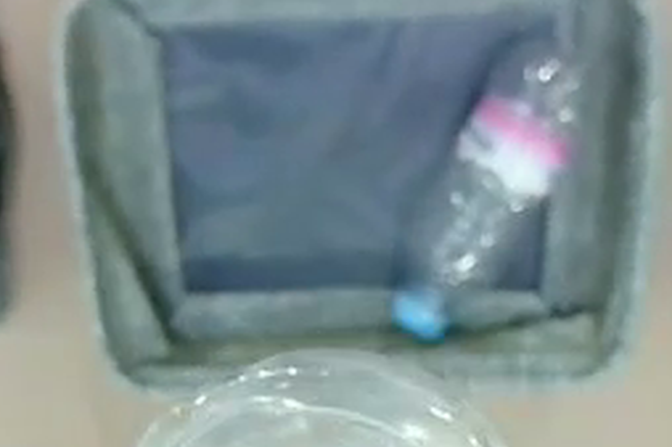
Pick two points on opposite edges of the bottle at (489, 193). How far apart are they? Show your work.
Real size ≈ 17.4 cm
Edges: (415, 337), (563, 51)
Size in pixels = √((563 - 415)² + (337 - 51)²) = 322 px
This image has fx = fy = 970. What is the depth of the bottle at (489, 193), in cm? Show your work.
Depth = focal length × real size / size in pixels = 970 × 17.4 / 322 = 52.4 cm
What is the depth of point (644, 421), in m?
0.58
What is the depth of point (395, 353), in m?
0.53
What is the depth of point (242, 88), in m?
0.52
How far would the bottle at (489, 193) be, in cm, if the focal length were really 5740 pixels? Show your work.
Depth = focal length × real size / size in pixels = 5740 × 17.4 / 322 = 310.2 cm
